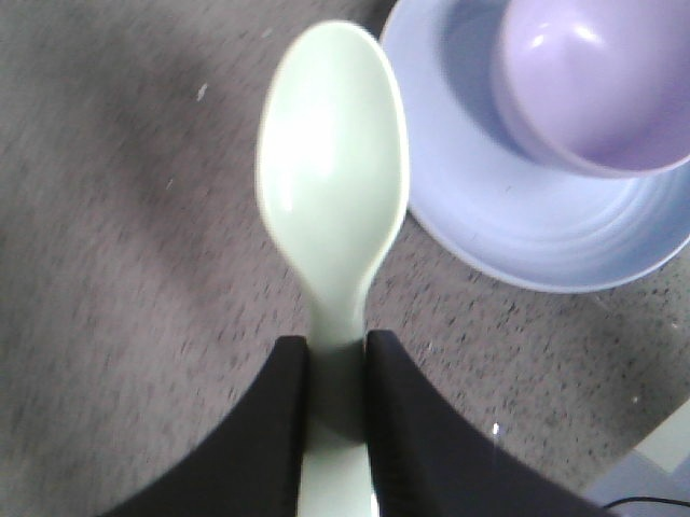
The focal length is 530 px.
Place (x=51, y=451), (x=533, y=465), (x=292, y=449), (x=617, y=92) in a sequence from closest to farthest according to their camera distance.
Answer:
1. (x=292, y=449)
2. (x=51, y=451)
3. (x=533, y=465)
4. (x=617, y=92)

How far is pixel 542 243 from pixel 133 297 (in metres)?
0.24

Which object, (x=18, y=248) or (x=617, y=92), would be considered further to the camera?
(x=617, y=92)

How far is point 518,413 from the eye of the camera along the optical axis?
303 millimetres

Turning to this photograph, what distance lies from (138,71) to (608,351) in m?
0.32

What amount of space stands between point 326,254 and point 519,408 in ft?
0.74

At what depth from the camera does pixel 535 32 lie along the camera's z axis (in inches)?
12.56

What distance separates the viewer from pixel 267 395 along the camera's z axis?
0.09m

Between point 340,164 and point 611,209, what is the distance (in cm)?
25.6

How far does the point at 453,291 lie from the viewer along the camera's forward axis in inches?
12.28

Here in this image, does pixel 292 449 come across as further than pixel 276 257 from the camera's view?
No

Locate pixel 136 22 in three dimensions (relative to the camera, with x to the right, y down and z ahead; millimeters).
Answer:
(-117, -127, 319)

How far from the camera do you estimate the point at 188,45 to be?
0.32m

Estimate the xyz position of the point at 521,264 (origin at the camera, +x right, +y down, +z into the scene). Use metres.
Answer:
(0.106, 0.017, 0.301)

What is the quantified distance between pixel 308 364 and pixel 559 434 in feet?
0.82

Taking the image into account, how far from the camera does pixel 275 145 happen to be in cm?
13.4

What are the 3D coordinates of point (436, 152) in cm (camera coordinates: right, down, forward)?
(6.1, -4.9, 31.4)

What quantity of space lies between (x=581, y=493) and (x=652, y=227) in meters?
0.16

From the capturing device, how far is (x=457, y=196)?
0.31m

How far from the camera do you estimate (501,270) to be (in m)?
0.29

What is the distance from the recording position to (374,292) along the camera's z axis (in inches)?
12.08

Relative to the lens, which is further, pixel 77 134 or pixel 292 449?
pixel 77 134

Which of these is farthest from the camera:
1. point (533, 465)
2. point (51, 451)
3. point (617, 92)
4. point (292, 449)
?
point (617, 92)
